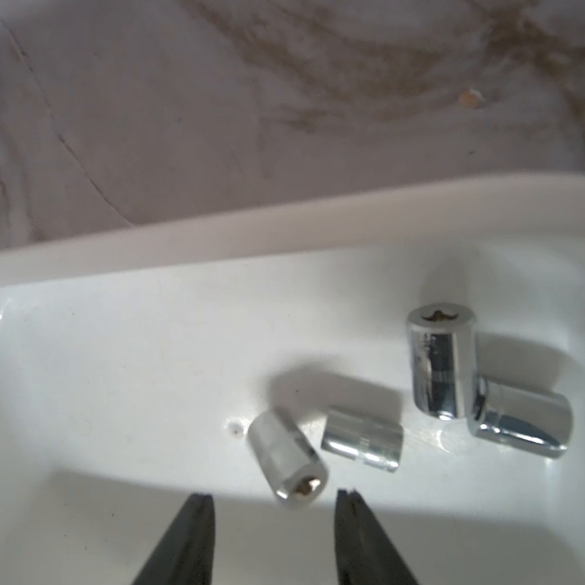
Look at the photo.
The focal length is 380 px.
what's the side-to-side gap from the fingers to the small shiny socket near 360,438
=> right by 28 mm
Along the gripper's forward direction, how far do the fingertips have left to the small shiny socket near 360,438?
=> 32 mm
